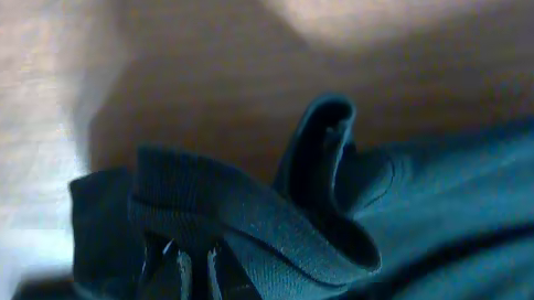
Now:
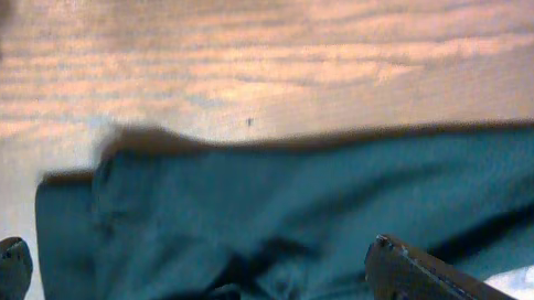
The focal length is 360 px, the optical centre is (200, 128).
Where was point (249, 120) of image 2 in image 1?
hidden
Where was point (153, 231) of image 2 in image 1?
out of view
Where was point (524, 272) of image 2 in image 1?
out of view
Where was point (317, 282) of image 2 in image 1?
out of view
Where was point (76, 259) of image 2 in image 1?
out of view
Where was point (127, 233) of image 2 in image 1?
out of view
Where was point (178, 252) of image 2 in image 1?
out of view
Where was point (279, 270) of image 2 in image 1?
out of view
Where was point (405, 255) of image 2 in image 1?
on the gripper
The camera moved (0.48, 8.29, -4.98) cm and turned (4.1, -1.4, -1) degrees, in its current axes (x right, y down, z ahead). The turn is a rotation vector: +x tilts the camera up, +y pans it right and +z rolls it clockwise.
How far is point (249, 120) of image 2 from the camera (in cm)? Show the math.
In image 1: hidden, so can't triangulate
Depth by eye ≈ 29.7 cm
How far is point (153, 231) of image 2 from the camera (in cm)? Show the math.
In image 1: out of view, so can't triangulate
Depth by eye ≈ 28.3 cm
